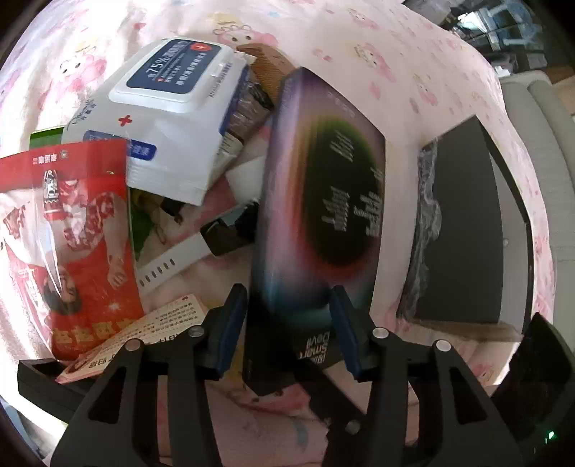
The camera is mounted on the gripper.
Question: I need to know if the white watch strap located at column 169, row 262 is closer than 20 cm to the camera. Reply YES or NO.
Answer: YES.

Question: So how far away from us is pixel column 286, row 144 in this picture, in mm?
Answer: Around 99 mm.

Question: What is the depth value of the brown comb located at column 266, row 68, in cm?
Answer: Close to 15.8 cm.

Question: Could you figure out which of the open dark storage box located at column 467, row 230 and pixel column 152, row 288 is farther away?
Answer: the open dark storage box located at column 467, row 230

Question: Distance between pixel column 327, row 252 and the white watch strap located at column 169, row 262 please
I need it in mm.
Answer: My estimate is 88 mm.

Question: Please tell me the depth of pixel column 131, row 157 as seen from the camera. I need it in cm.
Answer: 7.6 cm or so.

